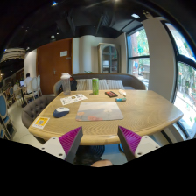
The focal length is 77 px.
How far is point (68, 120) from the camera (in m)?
0.38
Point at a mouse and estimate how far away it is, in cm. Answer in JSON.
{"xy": [61, 112], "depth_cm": 40.0}
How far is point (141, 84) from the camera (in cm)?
130.6
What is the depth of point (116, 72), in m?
2.96
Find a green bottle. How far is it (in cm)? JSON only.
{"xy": [95, 86], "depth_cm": 68.5}
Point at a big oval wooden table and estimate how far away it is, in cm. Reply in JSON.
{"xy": [144, 109], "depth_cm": 44.1}
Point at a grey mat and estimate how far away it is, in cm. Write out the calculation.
Location: (100, 110)
Endpoints: (78, 111), (120, 111)
Span in pixels = 120 − 78 = 42 px
Physical span ≈ 25.7 cm
Distance = focal length × physical span ÷ span in pixels = 77 × 25.7 ÷ 42 = 47.1 cm
